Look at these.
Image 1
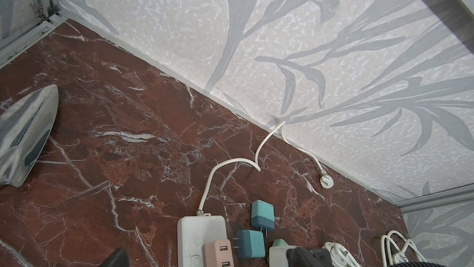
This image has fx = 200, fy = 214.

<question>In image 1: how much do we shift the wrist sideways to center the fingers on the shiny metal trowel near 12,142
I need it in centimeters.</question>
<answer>27.0 to the left</answer>
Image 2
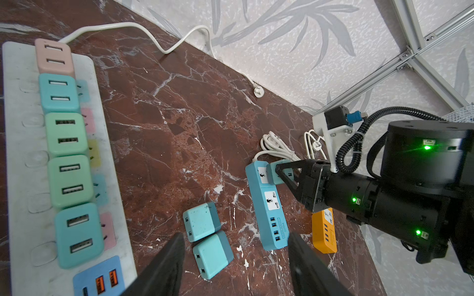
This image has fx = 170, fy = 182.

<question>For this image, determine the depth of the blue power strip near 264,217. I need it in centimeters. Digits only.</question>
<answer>31.2</answer>
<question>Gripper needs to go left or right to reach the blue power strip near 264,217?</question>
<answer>right</answer>
